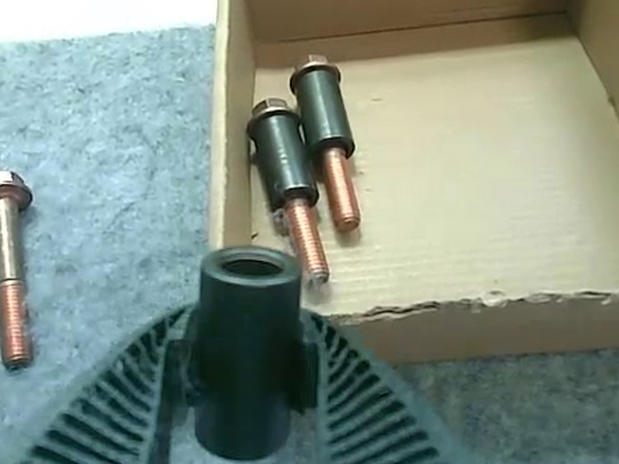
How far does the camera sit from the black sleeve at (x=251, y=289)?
Looks like 10.8 cm.
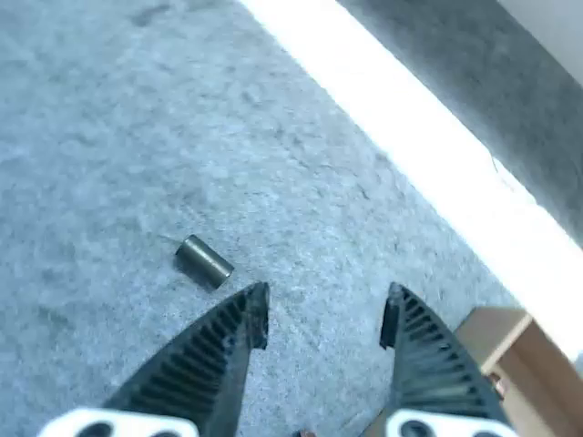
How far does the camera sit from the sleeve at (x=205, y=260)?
Looks like 25.4 cm.
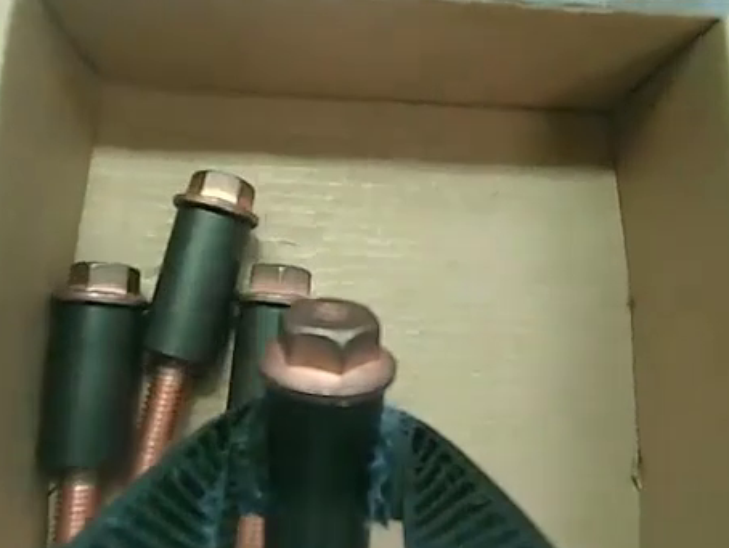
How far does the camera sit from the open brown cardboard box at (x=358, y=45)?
Looks like 16.6 cm.
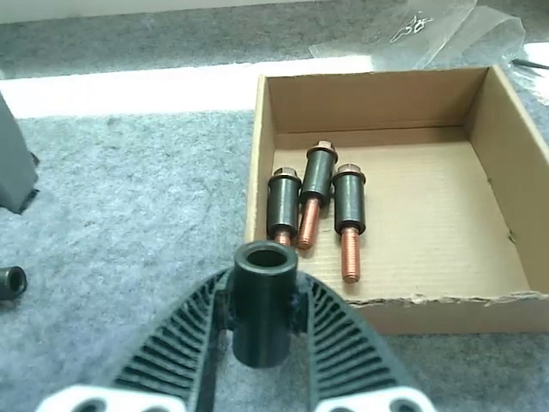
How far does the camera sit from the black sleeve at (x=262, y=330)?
Looks like 11.3 cm.
